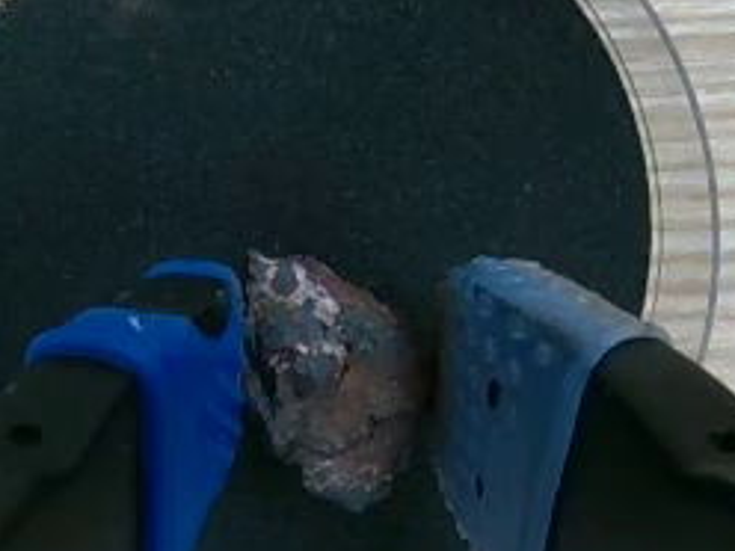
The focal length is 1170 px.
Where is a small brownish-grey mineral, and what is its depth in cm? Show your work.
Location: (330, 371)
Endpoints: (250, 383), (424, 378)
Span in the image = √((424 − 250)² + (383 − 378)²) = 174 px
True span ≈ 2.1 cm
Distance from the camera = focal length × true span ÷ span in the image = 1170 × 2.1 ÷ 174 = 14.1 cm
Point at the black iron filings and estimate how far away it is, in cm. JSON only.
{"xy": [262, 66], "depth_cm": 12.0}
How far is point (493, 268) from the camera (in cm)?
13.6
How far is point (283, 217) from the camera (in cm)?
12.3
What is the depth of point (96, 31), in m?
0.12
